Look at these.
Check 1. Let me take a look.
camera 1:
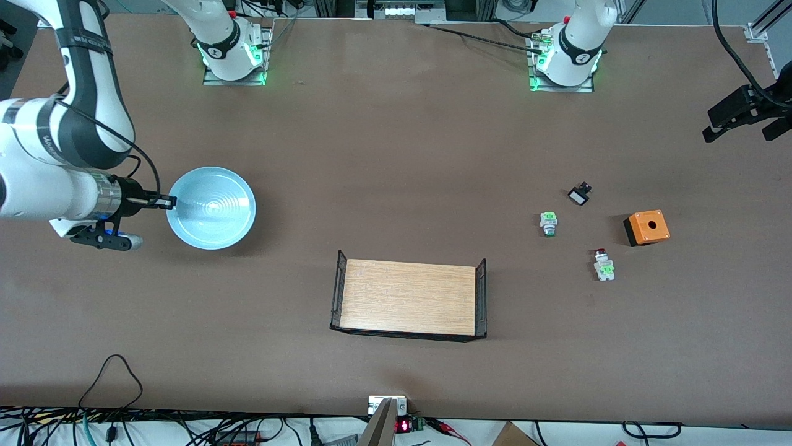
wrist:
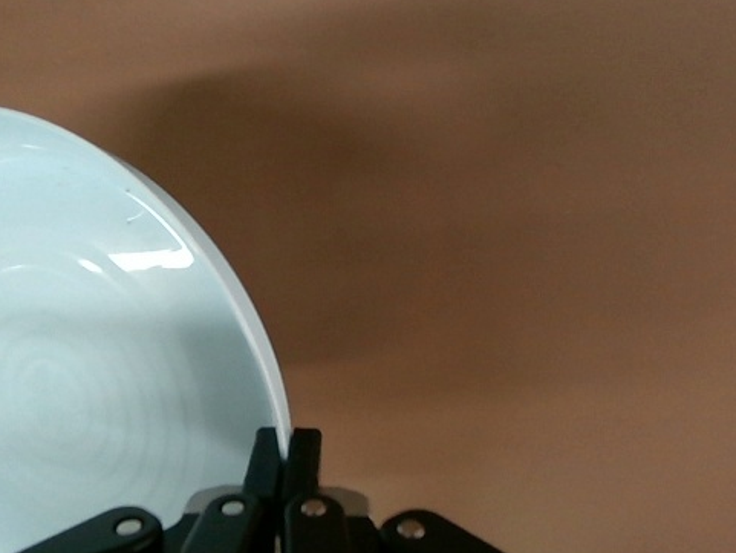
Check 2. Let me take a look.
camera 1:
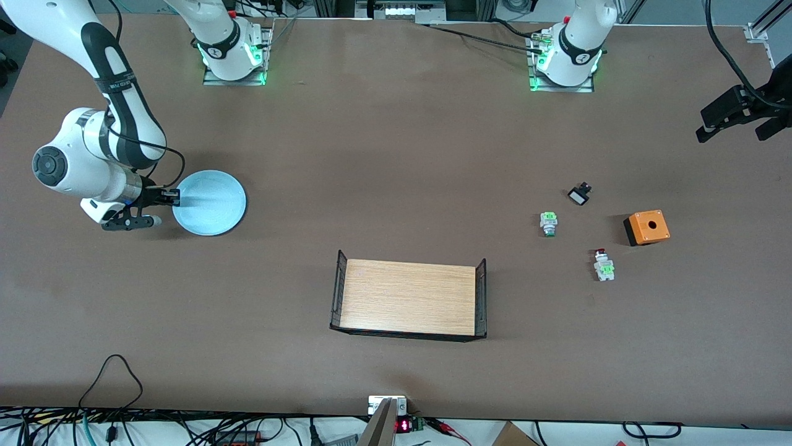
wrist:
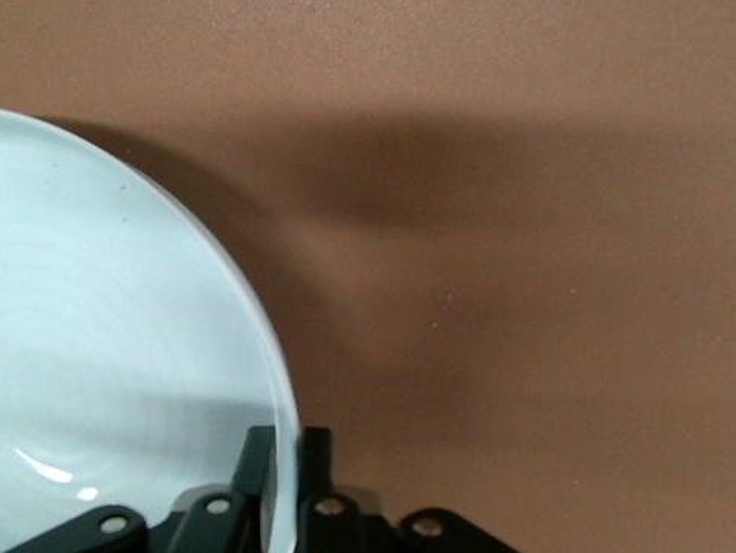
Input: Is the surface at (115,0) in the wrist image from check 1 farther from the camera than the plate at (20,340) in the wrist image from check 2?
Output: Yep
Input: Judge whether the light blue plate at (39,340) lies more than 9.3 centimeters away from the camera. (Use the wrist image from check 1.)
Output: Yep
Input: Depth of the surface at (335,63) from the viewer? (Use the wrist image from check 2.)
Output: 16.1 centimeters
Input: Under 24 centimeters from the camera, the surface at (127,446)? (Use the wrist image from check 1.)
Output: Yep
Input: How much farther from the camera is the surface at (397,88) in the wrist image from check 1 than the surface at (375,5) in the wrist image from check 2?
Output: 16.4 centimeters
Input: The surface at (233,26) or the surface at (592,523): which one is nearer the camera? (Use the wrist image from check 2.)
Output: The surface at (233,26)
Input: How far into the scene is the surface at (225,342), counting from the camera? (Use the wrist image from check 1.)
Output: 17.0 centimeters
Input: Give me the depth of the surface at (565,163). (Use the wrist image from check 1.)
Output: 34.0 centimeters
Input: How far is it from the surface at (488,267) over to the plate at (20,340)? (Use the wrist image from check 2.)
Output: 14.8 centimeters
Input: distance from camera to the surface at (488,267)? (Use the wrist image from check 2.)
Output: 18.0 centimeters
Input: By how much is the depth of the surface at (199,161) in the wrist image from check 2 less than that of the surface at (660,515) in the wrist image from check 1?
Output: 30.2 centimeters
